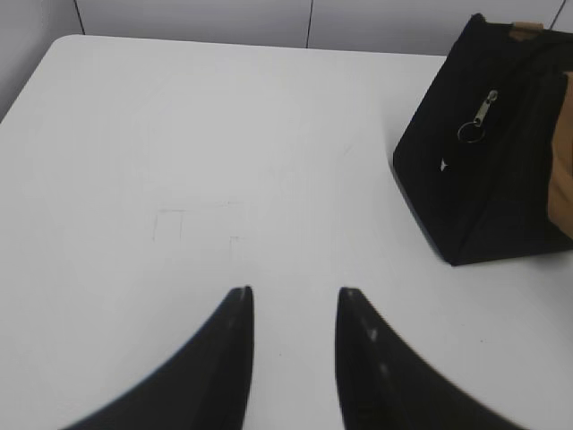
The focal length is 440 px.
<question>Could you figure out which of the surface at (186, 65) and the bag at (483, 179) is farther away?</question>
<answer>the surface at (186, 65)</answer>
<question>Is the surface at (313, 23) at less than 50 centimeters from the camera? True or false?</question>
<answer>false</answer>
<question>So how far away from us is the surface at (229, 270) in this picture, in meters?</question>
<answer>0.427 meters</answer>
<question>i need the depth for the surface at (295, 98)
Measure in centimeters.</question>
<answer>63.0 centimeters</answer>
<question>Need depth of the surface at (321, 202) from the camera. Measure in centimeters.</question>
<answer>49.2 centimeters</answer>
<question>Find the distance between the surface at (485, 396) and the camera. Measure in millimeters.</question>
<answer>353 millimeters</answer>
